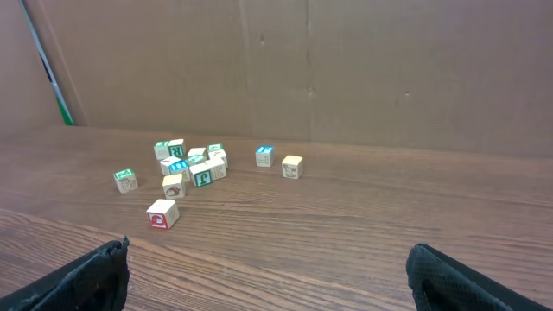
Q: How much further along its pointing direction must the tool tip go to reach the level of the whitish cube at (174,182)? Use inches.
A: Estimated 12.9 in.
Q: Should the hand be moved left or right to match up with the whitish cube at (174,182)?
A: Going by the photo, left.
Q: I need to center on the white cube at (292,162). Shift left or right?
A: The answer is right.
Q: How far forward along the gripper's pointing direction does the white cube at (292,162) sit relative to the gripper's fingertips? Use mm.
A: Around 371 mm forward.
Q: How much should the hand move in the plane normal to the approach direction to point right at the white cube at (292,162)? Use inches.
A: It's 1.2 in right and 5.8 in down in the gripper's frame.
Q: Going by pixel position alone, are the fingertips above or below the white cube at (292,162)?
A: In the picture, the fingertips are below the white cube at (292,162).
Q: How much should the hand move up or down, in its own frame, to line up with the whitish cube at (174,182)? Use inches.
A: Move 6.4 in down.
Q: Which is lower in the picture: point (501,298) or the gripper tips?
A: In the picture, point (501,298) appears lower than the gripper tips.
